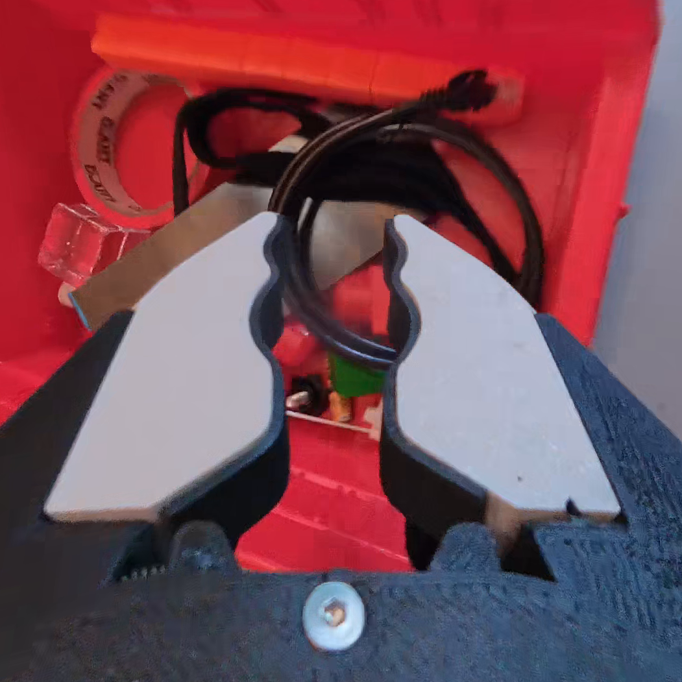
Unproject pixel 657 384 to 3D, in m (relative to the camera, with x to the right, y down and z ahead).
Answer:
(0.139, 0.017, 0.237)

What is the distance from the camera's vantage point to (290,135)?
9.58 inches

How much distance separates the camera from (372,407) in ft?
0.878

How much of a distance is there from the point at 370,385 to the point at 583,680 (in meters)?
0.194

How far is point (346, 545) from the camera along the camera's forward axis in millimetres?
207

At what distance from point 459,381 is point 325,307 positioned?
15.9 centimetres

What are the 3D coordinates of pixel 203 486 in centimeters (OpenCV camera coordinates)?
(-1.7, 1.7, 6.9)

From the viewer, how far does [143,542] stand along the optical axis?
0.217 feet

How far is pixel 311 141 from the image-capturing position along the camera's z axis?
0.223 meters

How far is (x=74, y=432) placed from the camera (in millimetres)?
74

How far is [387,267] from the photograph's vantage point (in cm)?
12.1

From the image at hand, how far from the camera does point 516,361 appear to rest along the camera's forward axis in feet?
0.281

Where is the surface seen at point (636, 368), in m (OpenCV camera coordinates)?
(0.131, 0.010, 0.238)

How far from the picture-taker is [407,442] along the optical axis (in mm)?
74
